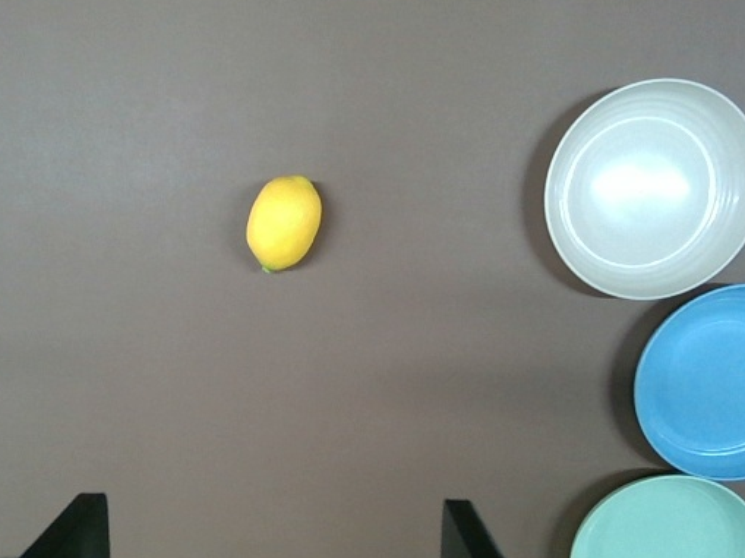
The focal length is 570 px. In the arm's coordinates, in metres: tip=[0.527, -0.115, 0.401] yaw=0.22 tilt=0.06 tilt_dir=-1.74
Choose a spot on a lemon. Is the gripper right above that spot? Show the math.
Lemon: pixel (283, 226)
Spot straight below the gripper: (311, 316)
Error right in the picture ≈ -0.021 m
Error up in the picture ≈ 0.089 m
Picture right, in the arm's axes = (cos(yaw), sin(yaw)) = (cos(0.22), sin(0.22)) = (0.976, 0.218)
Picture up, in the arm's axes = (-sin(yaw), cos(yaw)) = (-0.218, 0.976)
Move = error right * picture right + error up * picture up = -0.021 * (0.976, 0.218) + 0.089 * (-0.218, 0.976) = (-0.040, 0.082) m
Target = tip + move = (0.527, -0.115) + (-0.040, 0.082) = (0.487, -0.033) m
Length of the move = sqrt((-0.040)^2 + 0.082^2) = 0.091 m
Lined up (within 0.02 m)? 0.091 >= 0.02, so no
